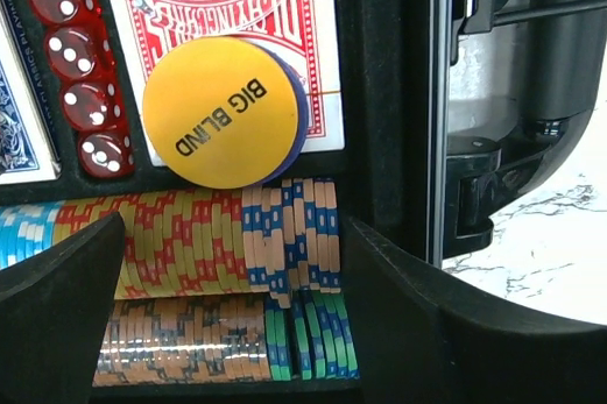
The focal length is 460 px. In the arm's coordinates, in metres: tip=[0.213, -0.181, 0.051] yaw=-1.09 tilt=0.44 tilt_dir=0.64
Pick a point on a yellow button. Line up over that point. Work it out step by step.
Yellow button: pixel (218, 101)
Spot straight below the gripper: (229, 228)
Gap right in the image ≈ -0.002 m
Gap up in the image ≈ 0.041 m
Image right, in the arm's axes = (cos(yaw), sin(yaw)) = (cos(-1.09), sin(-1.09)) = (0.462, -0.887)
Image up, in the arm's axes = (-sin(yaw), cos(yaw)) = (0.887, 0.462)
Move = gap right × image right + gap up × image up = -0.002 × (0.462, -0.887) + 0.041 × (0.887, 0.462) = (0.035, 0.021) m
Goal = tip + move = (0.213, -0.181) + (0.035, 0.021) = (0.248, -0.160) m
Distance to move = √(0.035² + 0.021²) = 0.041 m
Lined up already (within 0.02 m)? 0.041 ≥ 0.02, so no
